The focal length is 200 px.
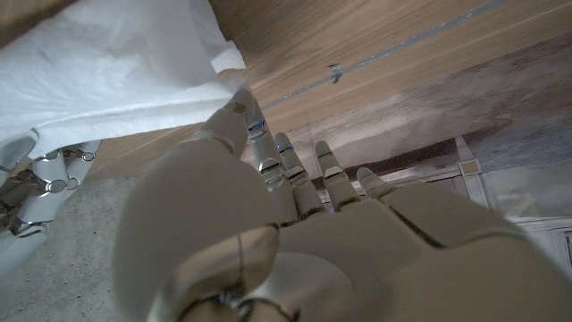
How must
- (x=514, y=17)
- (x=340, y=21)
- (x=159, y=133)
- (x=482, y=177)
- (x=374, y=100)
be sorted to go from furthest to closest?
(x=374, y=100)
(x=482, y=177)
(x=159, y=133)
(x=514, y=17)
(x=340, y=21)

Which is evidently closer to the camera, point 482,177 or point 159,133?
point 159,133

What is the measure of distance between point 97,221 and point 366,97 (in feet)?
2.839

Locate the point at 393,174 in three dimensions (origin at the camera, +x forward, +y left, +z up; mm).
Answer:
(458, -259, -18)

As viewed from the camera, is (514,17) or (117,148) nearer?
(514,17)

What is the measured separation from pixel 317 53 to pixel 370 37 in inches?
2.04

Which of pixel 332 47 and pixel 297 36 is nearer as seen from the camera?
pixel 297 36

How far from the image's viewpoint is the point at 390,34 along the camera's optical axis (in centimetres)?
19.8

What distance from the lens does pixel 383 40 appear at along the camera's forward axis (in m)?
0.207

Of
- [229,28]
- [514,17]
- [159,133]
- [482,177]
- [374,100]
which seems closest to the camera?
[229,28]

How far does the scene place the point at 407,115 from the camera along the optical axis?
1.465 ft

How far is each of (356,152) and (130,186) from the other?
797 mm

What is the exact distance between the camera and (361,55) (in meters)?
0.228

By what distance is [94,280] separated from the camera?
2.023 feet

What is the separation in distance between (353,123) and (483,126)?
0.241 meters

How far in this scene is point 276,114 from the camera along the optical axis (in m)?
0.388

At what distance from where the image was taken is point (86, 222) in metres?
0.625

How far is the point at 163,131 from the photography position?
325 millimetres

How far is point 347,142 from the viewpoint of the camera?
1.705 ft

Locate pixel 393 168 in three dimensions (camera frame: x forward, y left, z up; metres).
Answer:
(0.460, -0.259, -0.005)

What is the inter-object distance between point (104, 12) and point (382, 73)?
32.7 cm

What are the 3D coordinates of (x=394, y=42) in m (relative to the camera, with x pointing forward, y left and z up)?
(0.217, -0.123, 0.124)

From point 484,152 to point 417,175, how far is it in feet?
0.367
